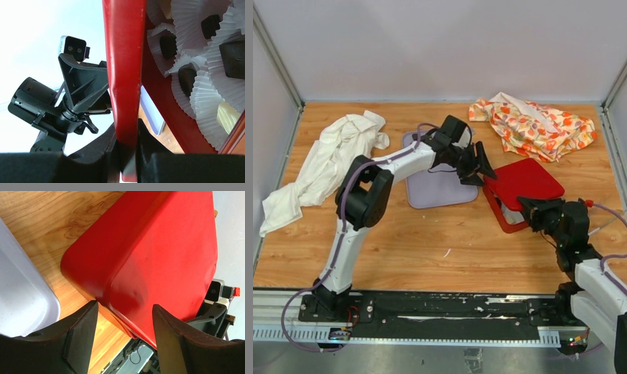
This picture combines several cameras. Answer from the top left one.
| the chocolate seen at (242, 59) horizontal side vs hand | right |
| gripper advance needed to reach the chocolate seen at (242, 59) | 29 mm |
